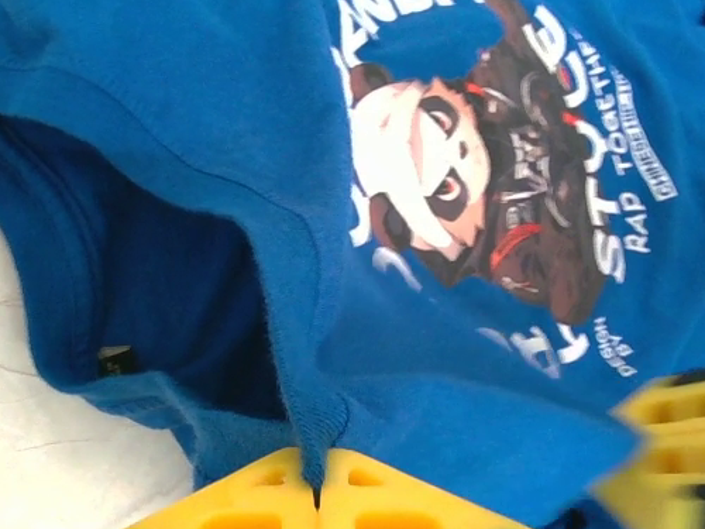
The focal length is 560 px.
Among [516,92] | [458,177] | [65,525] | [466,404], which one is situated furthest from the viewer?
[516,92]

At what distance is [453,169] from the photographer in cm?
25.8

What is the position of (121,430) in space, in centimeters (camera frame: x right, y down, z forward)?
(-7.9, 5.7, 18.3)

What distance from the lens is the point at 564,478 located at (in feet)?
0.508

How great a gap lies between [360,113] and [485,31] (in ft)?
0.343

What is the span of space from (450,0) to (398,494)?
0.270m

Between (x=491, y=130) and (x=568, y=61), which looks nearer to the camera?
(x=491, y=130)

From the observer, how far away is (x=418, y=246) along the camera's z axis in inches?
9.37

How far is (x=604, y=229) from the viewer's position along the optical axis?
0.316m

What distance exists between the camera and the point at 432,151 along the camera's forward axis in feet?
0.830

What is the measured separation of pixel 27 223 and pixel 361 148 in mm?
128

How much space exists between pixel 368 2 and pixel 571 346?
7.49 inches

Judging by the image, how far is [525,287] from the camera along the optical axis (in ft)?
0.890

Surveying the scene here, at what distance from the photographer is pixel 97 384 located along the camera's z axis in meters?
0.161

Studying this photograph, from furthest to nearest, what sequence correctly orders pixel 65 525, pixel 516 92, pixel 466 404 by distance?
pixel 516 92
pixel 65 525
pixel 466 404

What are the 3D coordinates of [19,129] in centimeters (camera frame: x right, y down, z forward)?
(-10.7, -4.4, 17.0)

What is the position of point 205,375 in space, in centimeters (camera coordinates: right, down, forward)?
(-4.8, 3.6, 17.6)

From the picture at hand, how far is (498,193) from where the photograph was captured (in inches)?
10.70

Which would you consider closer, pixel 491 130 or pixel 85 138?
pixel 85 138

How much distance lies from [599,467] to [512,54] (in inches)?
8.59

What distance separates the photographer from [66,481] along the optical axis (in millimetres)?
173

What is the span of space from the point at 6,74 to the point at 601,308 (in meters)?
0.287
